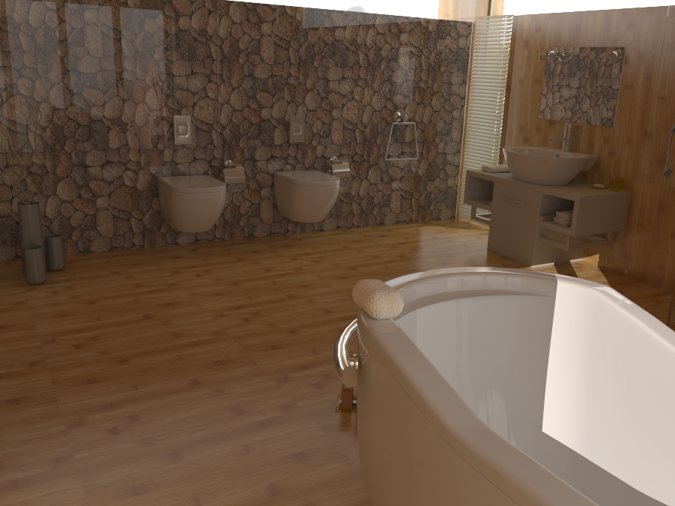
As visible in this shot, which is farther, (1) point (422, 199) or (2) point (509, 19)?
(1) point (422, 199)

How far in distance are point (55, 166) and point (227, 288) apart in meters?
1.44

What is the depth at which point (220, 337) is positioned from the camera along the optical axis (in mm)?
3281

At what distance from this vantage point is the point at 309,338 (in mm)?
3308

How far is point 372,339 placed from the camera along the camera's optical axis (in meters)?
1.62

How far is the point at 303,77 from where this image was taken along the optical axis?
197 inches

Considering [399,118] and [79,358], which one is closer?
[79,358]

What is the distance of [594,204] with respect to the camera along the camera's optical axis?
14.1 ft

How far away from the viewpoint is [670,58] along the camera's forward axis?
3328 millimetres

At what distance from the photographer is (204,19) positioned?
4563mm

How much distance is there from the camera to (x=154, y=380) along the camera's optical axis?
282 cm

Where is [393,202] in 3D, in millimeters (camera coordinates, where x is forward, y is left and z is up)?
(5705, -484, 438)

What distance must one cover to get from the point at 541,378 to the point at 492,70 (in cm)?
396

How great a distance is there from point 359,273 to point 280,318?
37.7 inches

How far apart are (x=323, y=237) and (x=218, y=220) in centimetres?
84

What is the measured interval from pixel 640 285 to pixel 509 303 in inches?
74.7

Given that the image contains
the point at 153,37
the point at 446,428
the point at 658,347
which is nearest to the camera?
the point at 446,428

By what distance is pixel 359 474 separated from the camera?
87.2 inches

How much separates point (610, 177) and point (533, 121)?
3.05 feet

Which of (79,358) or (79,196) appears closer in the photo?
(79,358)

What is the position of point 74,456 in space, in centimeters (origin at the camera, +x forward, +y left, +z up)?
(226, 89, -69)

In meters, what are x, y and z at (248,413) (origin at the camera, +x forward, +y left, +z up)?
(2.58, 0.35, -0.62)

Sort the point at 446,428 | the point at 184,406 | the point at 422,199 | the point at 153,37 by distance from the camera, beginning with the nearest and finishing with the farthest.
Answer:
the point at 446,428 < the point at 184,406 < the point at 153,37 < the point at 422,199
